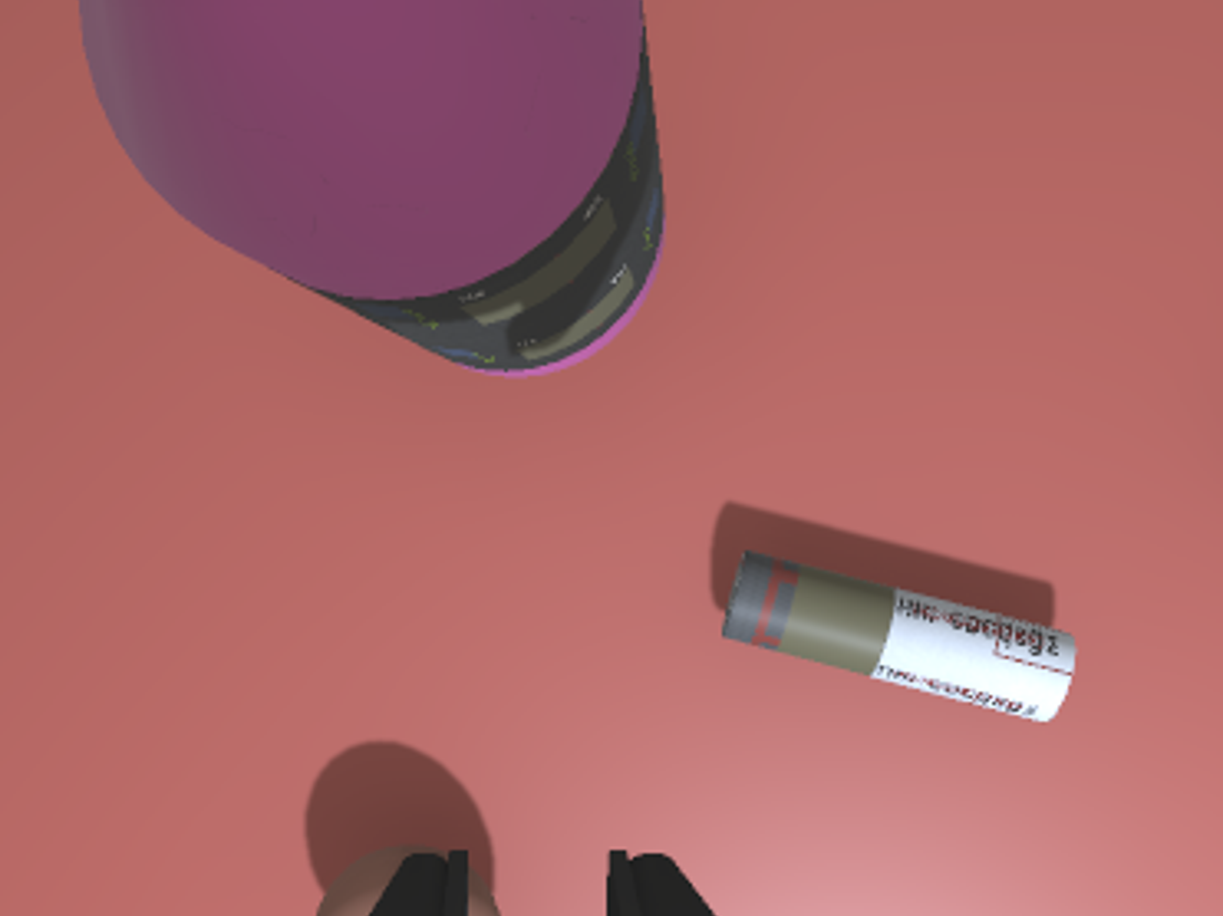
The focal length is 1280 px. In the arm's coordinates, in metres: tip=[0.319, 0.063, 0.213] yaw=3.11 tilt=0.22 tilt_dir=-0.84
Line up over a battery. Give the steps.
Battery: pixel (901, 637)
Going straight down, the gripper lands at: (609, 705)
Gap right in the image ≈ 0.056 m
Gap up in the image ≈ 0.018 m
Image right, in the arm's axes = (cos(yaw), sin(yaw)) = (cos(3.11), sin(3.11)) = (-1.000, 0.032)
Image up, in the arm's axes = (-sin(yaw), cos(yaw)) = (-0.032, -1.000)
Move = gap right * image right + gap up * image up = 0.056 * (-1.000, 0.032) + 0.018 * (-0.032, -1.000) = (-0.057, -0.016) m
New position = tip + move = (0.319, 0.063) + (-0.057, -0.016) = (0.262, 0.047) m
Distance to move = sqrt((-0.057)^2 + (-0.016)^2) = 0.059 m
Lined up before moving (within 0.02 m)? 0.059 >= 0.02, so no
